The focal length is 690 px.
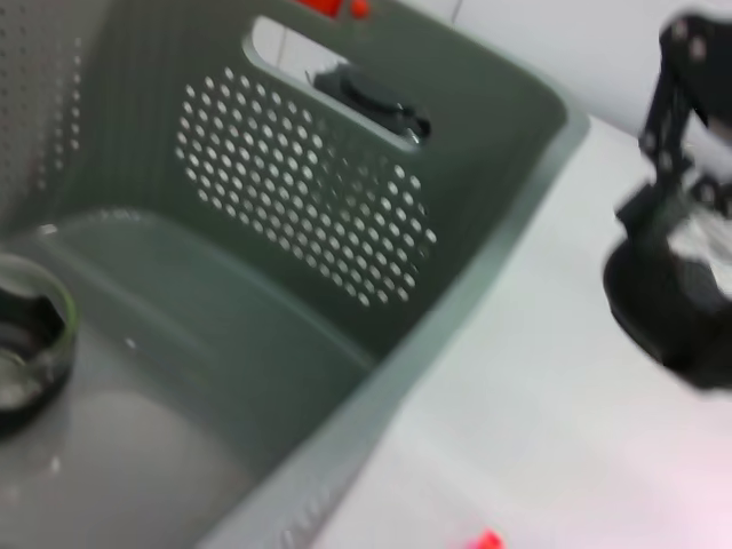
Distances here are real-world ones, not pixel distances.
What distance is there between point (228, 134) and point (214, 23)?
60 millimetres

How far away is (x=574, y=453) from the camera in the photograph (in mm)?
409

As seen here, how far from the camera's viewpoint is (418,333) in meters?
0.205

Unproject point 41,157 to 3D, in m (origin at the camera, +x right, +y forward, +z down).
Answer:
(-0.173, 0.386, -0.067)

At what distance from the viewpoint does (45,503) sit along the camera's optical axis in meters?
0.294

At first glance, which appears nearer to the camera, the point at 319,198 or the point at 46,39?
the point at 46,39

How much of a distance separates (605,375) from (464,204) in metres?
0.203

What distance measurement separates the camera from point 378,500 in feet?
1.133

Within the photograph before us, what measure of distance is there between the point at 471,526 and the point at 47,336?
8.91 inches

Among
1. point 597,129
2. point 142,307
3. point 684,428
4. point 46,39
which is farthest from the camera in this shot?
point 597,129

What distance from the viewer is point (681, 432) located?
1.481ft

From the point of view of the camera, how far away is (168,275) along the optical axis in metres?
0.416

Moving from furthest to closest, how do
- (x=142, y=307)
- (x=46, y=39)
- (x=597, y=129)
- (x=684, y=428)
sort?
1. (x=597, y=129)
2. (x=684, y=428)
3. (x=142, y=307)
4. (x=46, y=39)

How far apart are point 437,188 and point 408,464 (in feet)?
0.477

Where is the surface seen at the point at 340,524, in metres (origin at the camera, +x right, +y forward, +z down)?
(-0.008, 0.329, 0.115)

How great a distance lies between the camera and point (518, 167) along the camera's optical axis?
1.010 feet

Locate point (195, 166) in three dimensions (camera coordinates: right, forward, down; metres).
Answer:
(-0.098, 0.419, -0.068)

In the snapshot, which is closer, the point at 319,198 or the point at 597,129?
the point at 319,198

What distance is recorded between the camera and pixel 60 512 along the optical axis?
293mm

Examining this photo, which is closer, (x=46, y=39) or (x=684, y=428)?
(x=46, y=39)

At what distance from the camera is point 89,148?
0.405 meters

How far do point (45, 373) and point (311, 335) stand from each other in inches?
6.06

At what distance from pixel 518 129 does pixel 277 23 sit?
0.449 feet
